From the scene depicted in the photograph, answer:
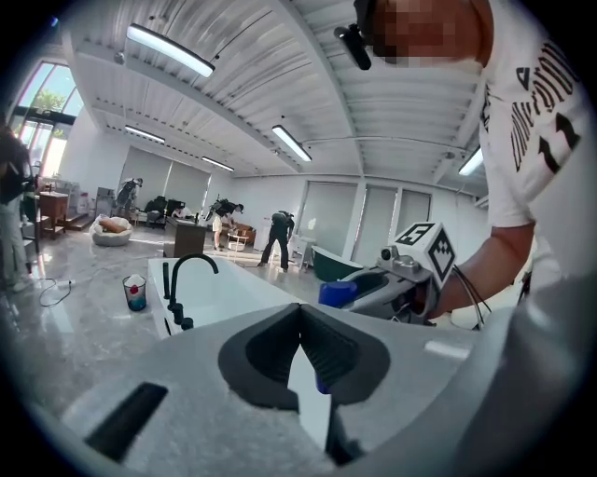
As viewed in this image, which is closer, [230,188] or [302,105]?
[302,105]

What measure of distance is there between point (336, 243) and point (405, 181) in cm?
247.3

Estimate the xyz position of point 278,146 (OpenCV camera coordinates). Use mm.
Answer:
(-502, -2240, 3176)

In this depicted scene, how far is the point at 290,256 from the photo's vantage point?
385.7 centimetres

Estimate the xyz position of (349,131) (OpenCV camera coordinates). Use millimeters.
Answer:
(814, -1667, 1881)

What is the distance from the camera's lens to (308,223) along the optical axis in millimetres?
4295

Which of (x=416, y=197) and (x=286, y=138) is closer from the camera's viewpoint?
(x=286, y=138)

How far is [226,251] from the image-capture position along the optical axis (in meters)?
3.59

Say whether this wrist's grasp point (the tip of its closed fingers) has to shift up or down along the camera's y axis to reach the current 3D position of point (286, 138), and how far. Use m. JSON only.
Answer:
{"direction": "up", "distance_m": 1.813}

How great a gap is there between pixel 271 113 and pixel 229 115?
0.82 metres

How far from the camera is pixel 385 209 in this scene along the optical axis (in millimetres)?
3267

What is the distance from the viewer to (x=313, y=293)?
249.4 cm

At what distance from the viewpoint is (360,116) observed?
66.47 inches

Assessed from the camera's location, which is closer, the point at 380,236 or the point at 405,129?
the point at 405,129

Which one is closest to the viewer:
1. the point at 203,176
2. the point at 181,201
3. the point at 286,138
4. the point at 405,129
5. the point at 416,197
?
the point at 405,129

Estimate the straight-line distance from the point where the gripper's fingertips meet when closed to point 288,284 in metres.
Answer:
2.73

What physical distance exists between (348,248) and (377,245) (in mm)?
758

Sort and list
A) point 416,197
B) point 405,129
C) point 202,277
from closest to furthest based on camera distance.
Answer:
point 202,277
point 405,129
point 416,197

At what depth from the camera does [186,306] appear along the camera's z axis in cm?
95.8

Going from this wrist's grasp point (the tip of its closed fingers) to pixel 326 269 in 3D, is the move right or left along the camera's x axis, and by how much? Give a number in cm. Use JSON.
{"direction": "right", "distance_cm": 61.7}

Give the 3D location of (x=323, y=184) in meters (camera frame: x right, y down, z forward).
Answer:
(0.751, -1.542, 4.093)

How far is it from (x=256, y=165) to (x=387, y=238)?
474.7 cm

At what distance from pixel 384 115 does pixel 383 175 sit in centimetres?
176.2

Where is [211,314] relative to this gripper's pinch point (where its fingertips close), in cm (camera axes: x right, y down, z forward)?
(-79.1, 65.8, 94.0)

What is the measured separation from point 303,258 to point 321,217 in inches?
52.66

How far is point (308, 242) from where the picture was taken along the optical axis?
3667 mm

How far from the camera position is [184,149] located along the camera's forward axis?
364.7cm
